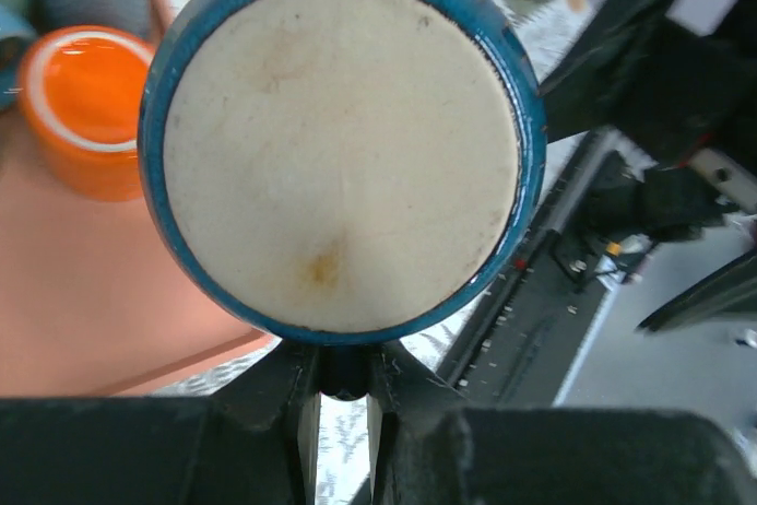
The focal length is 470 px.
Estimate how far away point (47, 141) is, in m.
0.251
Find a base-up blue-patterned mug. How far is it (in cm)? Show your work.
Location: (342, 141)
Endpoints: (142, 169), (543, 169)
Apparent size = 543 - 142 = 401 px
True size: about 7.1 cm
Depth = focal length * true size / apparent size = 470 * 7.1 / 401 = 8.3 cm
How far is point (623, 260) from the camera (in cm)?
61.2
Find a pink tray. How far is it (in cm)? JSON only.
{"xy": [43, 302], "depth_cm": 30.9}
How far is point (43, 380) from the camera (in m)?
0.304
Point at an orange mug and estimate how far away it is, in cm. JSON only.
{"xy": [85, 63], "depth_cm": 25.9}
